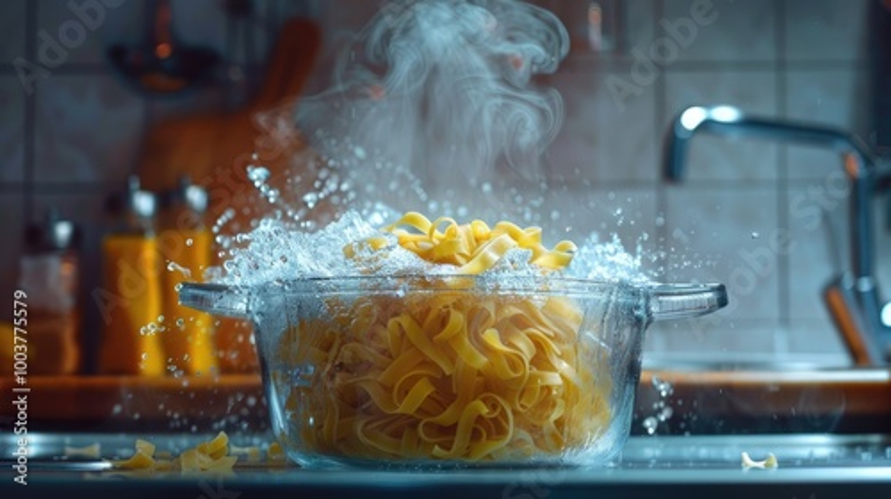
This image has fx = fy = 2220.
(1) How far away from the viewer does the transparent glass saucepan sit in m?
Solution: 1.1
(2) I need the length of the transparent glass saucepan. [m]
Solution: 0.3
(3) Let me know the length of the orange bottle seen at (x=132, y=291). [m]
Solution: 0.2
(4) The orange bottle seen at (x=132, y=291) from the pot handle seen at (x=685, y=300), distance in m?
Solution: 0.9
